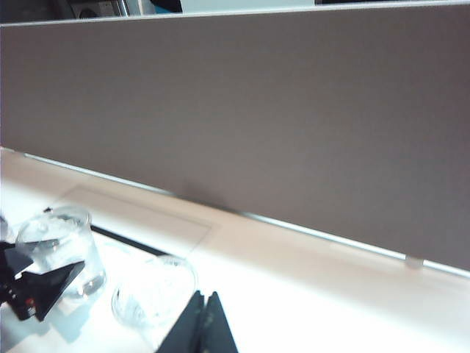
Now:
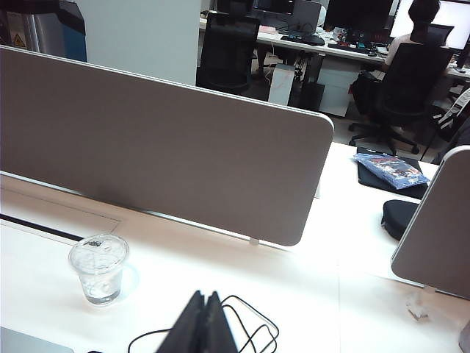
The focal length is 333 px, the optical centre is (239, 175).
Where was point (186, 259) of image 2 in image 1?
[300, 292]
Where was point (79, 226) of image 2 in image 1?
[162, 237]
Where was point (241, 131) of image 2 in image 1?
[383, 69]
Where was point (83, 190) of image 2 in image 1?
[170, 189]
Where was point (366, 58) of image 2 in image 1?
out of view
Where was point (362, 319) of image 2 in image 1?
out of view
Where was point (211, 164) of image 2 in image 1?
[329, 139]
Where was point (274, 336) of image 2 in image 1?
out of view
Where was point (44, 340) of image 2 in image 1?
out of view
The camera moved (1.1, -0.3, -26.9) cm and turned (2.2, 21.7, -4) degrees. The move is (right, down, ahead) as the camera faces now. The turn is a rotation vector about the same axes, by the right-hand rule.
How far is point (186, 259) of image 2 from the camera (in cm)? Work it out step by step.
In image 1: (300, 292)
Lens distortion: small
Without the rotation = (300, 292) rotated by (-2.2, -21.7, 4) degrees = (163, 307)
Parallax in y = 307 - 259 = 48 px
Pixels from centre = 307 - 175 = 132 px
Depth = (focal length * move down - pixels from centre * move ahead) / parallax = (333 * (-0.3) - 132 * (-26.9)) / 48 = (-99.9 - (-3550.8)) / 48 = 3450.9 / 48 = 71.9 cm
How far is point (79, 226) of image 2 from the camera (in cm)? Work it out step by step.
In image 1: (162, 237)
Lens distortion: small
Without the rotation = (162, 237) rotated by (-2.2, -21.7, 4) degrees = (1, 252)
Parallax in x = 1 - 79 = -78 px
Pixels from centre = 1 - 239 = -238 px
Depth = (focal length * move right - pixels from centre * move ahead) / parallax = (333 * 1.1 - (-238) * (-26.9)) / (-78) = (366.3 - 6402.2) / (-78) = -6035.9 / (-78) = 77.4 cm
